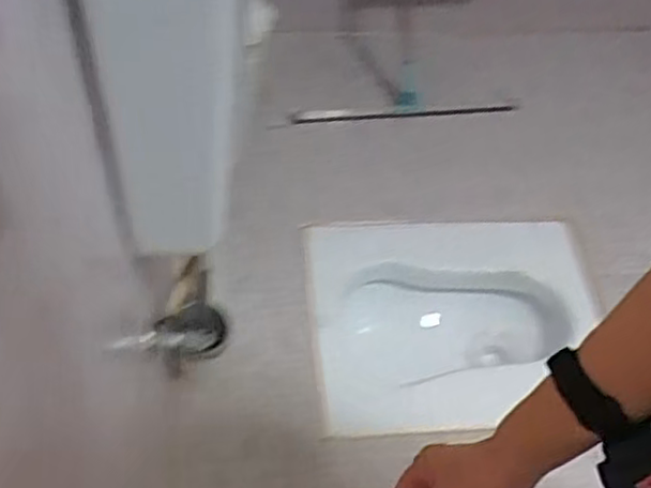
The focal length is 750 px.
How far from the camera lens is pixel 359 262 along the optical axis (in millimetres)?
1458

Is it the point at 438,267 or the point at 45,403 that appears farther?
the point at 438,267

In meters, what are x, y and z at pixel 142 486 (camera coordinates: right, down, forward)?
(-0.266, 0.354, 1.081)

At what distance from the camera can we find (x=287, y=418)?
127.5 cm

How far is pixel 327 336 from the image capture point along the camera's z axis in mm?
1429

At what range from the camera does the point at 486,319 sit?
1.512 metres

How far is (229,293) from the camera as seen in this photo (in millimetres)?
1294

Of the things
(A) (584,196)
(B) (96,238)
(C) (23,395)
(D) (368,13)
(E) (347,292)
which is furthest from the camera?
(D) (368,13)

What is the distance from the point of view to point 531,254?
1531mm

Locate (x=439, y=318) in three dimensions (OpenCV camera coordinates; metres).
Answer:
(0.228, 0.149, 1.498)

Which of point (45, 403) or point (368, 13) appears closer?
point (45, 403)

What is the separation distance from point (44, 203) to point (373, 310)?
784 millimetres

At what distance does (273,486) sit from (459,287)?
0.579 metres

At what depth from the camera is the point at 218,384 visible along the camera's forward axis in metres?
1.238

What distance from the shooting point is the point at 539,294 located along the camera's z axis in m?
1.534

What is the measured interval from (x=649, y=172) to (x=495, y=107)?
0.407 m

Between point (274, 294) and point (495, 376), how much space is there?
419 millimetres

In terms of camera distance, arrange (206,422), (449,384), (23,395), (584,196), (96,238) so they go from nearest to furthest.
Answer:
(96,238) < (23,395) < (206,422) < (449,384) < (584,196)

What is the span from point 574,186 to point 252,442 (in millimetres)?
932

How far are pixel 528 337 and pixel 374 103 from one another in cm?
71.4

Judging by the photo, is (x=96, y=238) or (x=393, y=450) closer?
(x=96, y=238)

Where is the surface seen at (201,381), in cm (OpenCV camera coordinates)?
(-20.3, 22.6, 121.9)

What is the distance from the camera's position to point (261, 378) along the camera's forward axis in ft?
4.283
